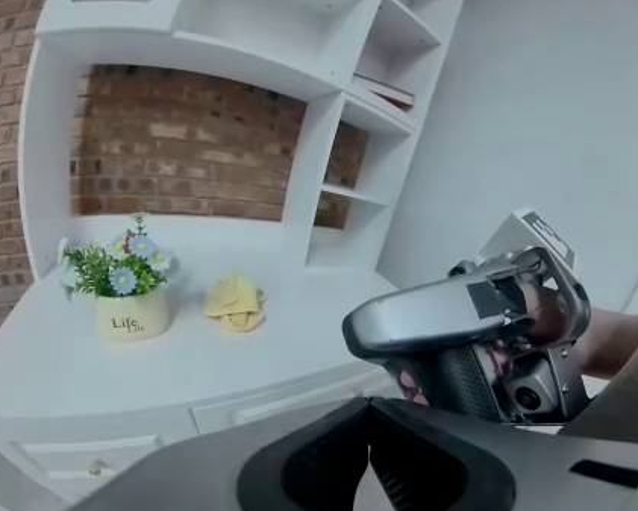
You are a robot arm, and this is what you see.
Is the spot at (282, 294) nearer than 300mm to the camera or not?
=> No
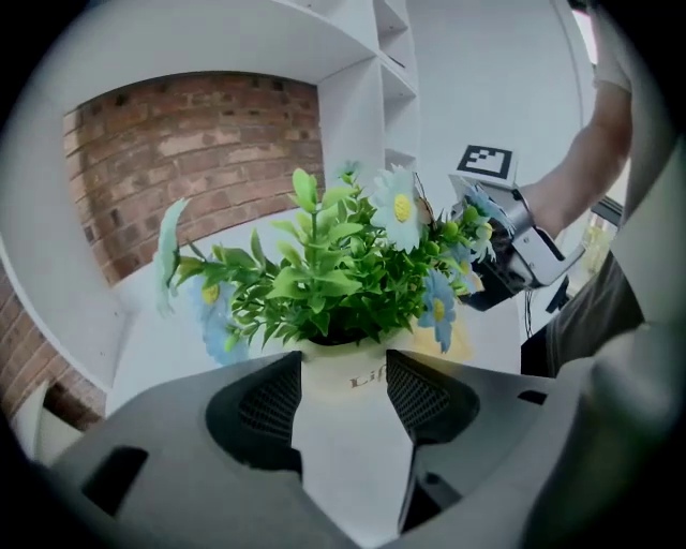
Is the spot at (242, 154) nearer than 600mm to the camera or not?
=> Yes
